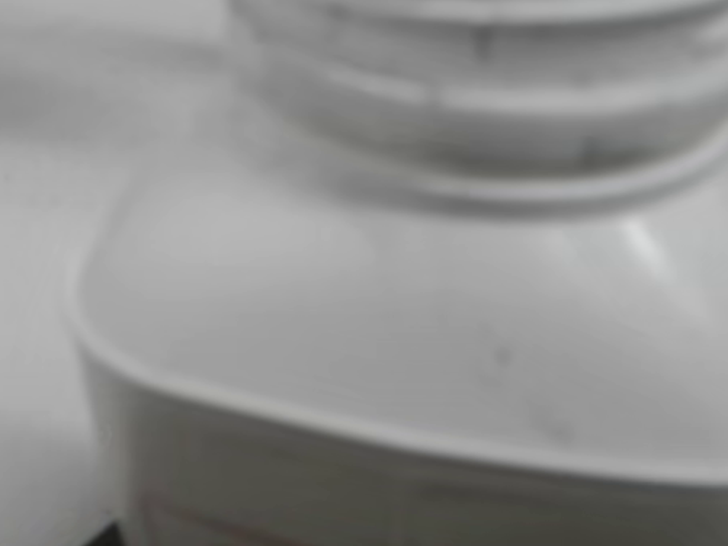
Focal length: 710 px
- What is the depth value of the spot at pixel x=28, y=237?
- 0.176m
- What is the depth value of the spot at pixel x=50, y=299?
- 0.160m
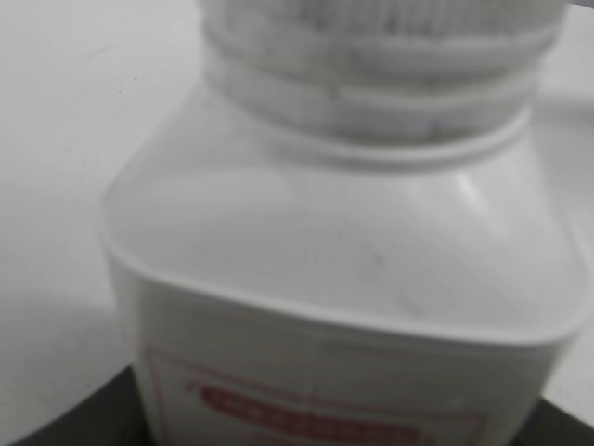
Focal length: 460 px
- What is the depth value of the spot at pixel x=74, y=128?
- 0.207m
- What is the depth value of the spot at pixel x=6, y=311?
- 0.131m
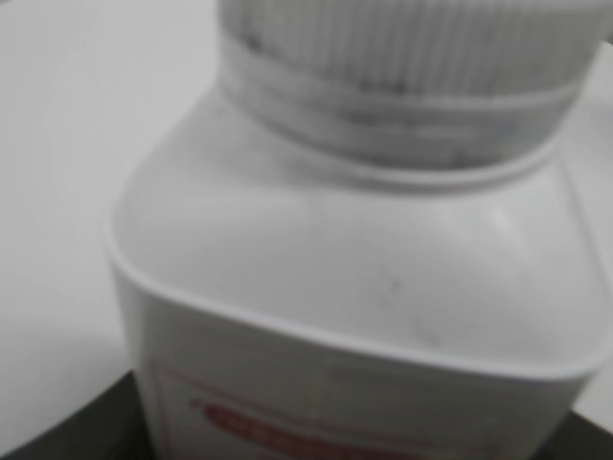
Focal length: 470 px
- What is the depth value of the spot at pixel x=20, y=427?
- 0.113m
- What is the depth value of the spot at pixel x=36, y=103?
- 0.225m
